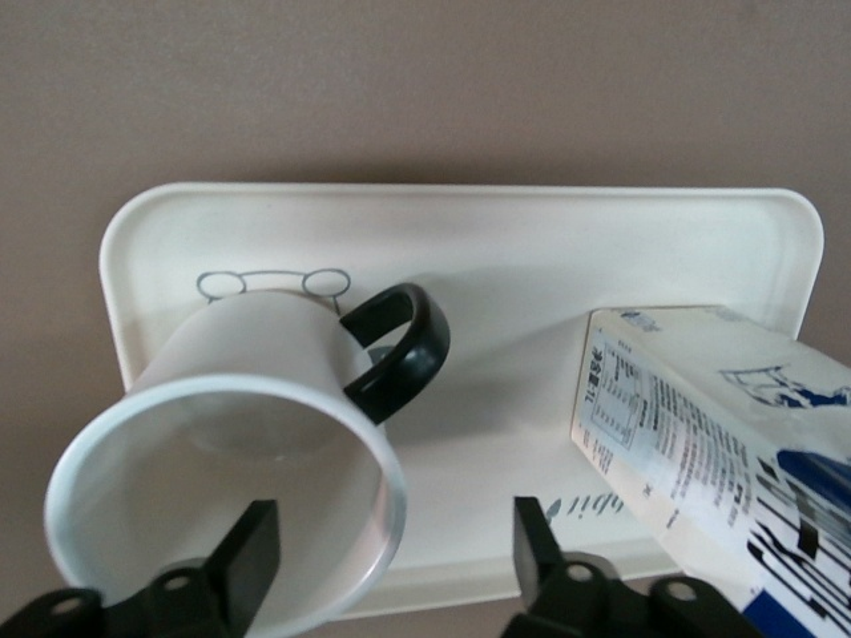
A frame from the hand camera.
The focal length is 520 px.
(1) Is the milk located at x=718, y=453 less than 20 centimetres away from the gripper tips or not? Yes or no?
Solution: Yes
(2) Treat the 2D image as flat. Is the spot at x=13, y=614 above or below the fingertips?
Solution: Below
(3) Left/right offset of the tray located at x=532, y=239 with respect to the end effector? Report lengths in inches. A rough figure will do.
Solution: right 2
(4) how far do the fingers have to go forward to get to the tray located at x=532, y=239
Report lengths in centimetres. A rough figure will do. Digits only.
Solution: 7
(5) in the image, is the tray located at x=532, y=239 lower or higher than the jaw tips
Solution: Higher
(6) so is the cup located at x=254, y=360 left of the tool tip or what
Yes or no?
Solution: Yes
